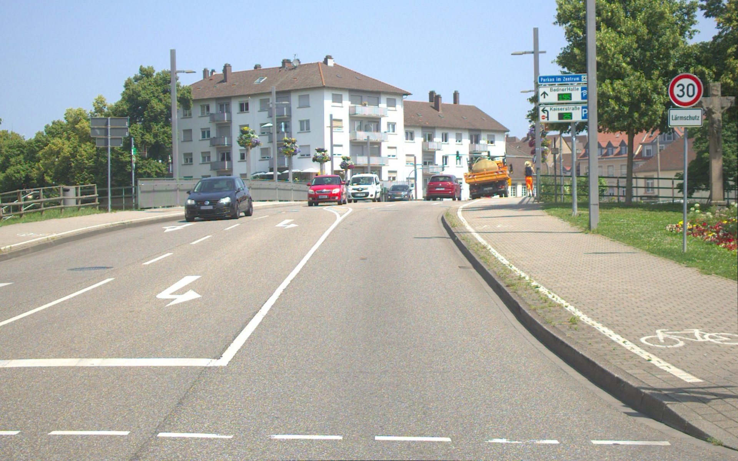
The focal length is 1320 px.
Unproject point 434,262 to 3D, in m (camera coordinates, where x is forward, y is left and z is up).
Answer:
(25.35, -1.31, -0.70)

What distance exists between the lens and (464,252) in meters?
27.8

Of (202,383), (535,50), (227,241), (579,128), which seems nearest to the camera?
(202,383)

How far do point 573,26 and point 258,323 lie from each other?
28.9 m

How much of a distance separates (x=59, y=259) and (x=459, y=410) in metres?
19.2

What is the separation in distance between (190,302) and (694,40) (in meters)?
27.2

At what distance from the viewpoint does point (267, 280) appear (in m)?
21.3

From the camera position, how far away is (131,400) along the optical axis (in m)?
10.2

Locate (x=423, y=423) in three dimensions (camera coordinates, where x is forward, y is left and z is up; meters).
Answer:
(9.31, -0.40, -1.39)

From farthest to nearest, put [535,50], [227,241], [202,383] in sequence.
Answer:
[535,50]
[227,241]
[202,383]

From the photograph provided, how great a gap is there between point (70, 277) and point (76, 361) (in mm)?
10596

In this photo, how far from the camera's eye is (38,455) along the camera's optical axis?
801 cm

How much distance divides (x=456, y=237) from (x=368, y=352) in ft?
64.0

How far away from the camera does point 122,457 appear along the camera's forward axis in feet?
26.2

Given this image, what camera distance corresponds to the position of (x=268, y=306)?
17.3 m

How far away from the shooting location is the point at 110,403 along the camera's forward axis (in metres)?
10.0

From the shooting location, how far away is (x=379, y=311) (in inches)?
672

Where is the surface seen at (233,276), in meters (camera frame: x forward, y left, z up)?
(22.07, 2.23, -0.84)

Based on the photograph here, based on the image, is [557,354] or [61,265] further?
[61,265]

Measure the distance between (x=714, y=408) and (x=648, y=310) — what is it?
20.3 ft

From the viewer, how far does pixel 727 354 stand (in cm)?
1199

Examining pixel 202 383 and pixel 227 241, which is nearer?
pixel 202 383
